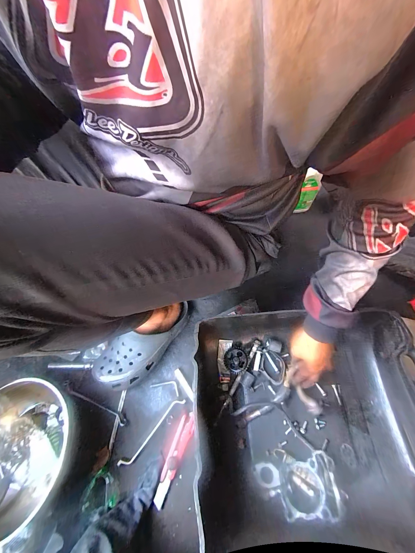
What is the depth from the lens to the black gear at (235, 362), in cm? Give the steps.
Opposite edges: (235, 347), (235, 375)
Real span across the line of sight ≈ 6.6 cm
Apparent span = 375 − 347 = 28 px
Focal length ≈ 220 px
Depth = focal length × real span ÷ apparent span = 220 × 6.6 ÷ 28 = 51.9 cm
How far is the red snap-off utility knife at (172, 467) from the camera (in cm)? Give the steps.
Opposite edges: (193, 412), (155, 506)
Real span across the line of sight ≈ 21.5 cm
Apparent span = √((193 − 155)² + (506 − 412)²) = 101 px
Depth = focal length × real span ÷ apparent span = 220 × 21.5 ÷ 101 = 46.8 cm
